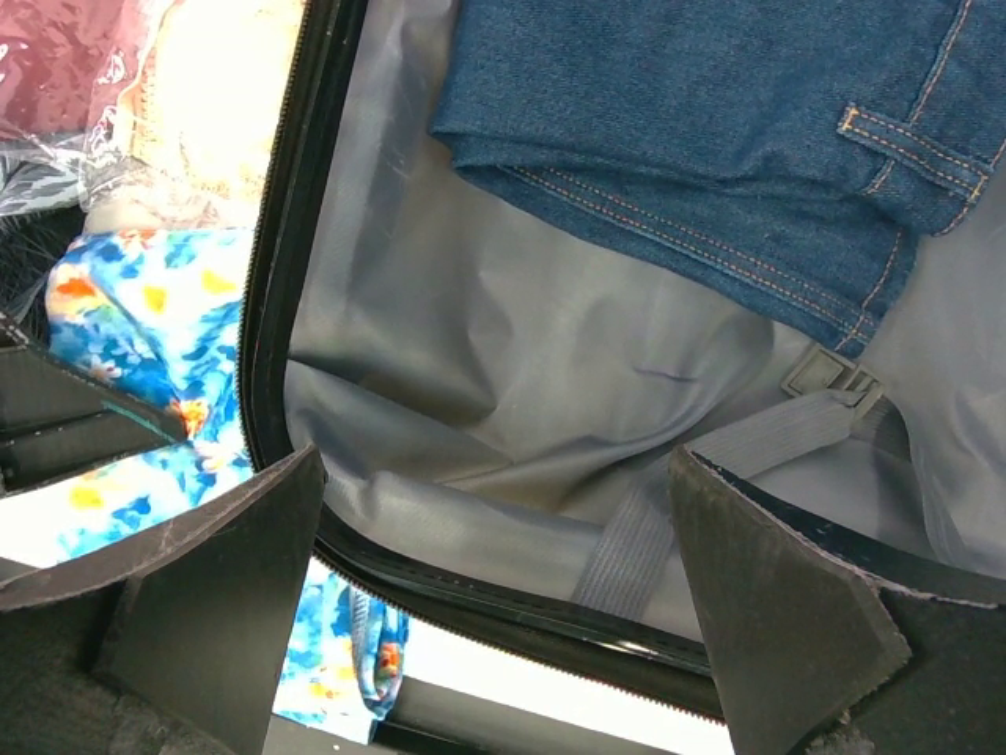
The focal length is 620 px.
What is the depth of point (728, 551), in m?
0.111
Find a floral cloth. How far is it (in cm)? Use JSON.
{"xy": [145, 302], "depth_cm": 28.3}
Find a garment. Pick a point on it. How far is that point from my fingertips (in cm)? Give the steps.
Where the fingertips would meet: at (492, 465), depth ≈ 14.9 cm
Garment: at (766, 150), depth ≈ 20.6 cm
Ahead = object depth - fingertip depth = 20.6 - 14.9 = 5.7 cm
Right of the fingertips ≈ 9.2 cm
Down from the fingertips ≈ -9.8 cm
Straight-line distance = √(ahead² + right² + down²) = √(5.7² + 9.2² + (-9.8)²) = 14.6 cm
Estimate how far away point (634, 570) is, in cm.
19.1
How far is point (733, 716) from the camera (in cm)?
10.9
